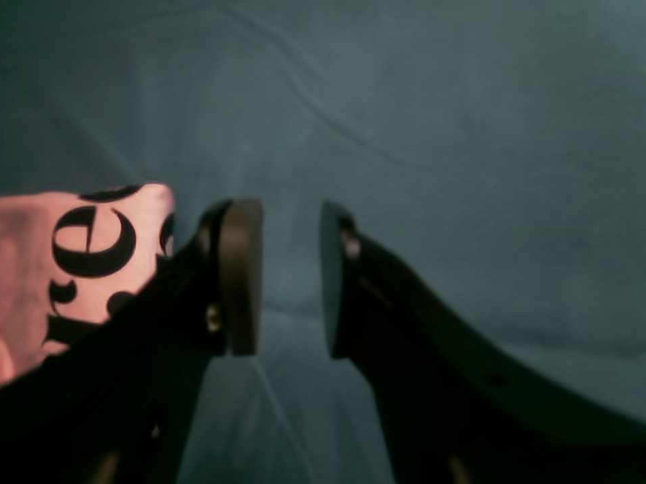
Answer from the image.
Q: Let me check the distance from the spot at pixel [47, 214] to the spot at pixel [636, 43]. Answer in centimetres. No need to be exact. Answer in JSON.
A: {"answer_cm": 33}
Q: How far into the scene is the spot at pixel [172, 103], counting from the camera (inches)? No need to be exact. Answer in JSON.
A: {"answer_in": 11}
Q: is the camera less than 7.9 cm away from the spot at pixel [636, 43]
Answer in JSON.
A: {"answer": false}
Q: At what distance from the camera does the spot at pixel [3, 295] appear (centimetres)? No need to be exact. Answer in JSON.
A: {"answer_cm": 22}
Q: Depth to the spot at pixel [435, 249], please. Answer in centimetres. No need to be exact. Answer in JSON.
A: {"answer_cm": 19}
